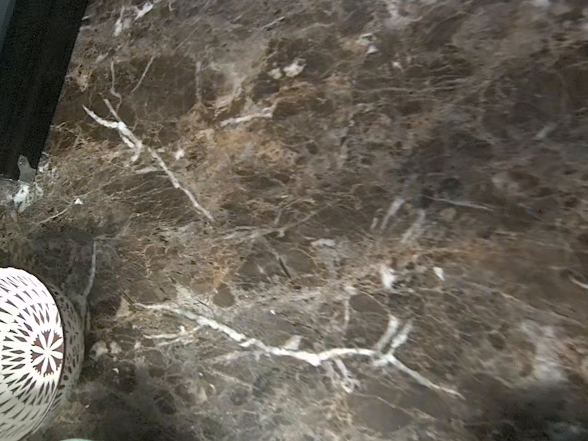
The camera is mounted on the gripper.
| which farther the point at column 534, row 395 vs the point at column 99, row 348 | The point at column 99, row 348 |
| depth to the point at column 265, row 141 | 297 millimetres |
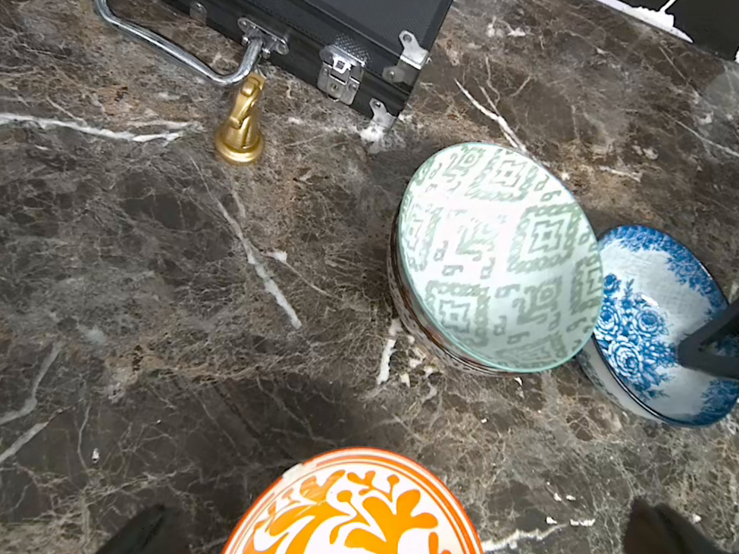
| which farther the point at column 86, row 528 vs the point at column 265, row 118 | The point at column 265, row 118 |
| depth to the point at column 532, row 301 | 293 millimetres |
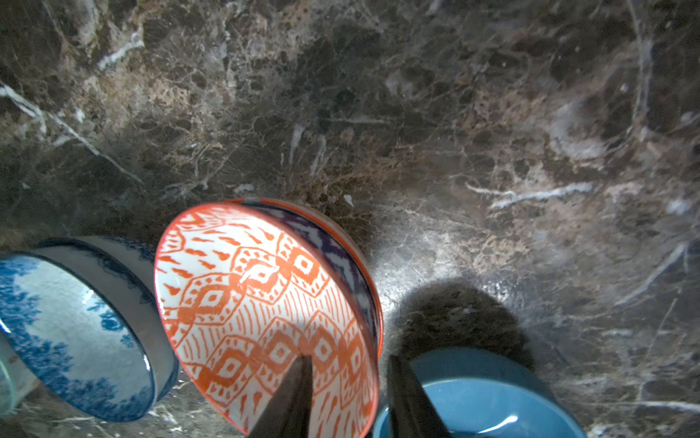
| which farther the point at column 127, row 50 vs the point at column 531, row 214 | The point at column 127, row 50 |
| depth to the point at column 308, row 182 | 161 millimetres |
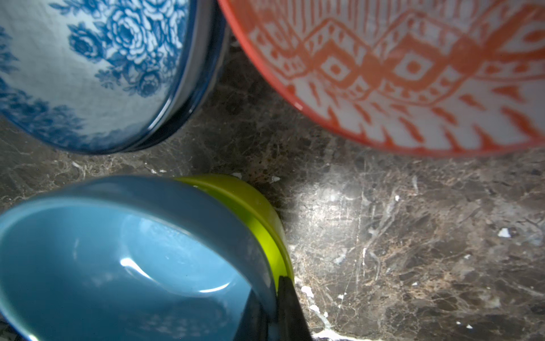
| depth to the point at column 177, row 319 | 105 millimetres |
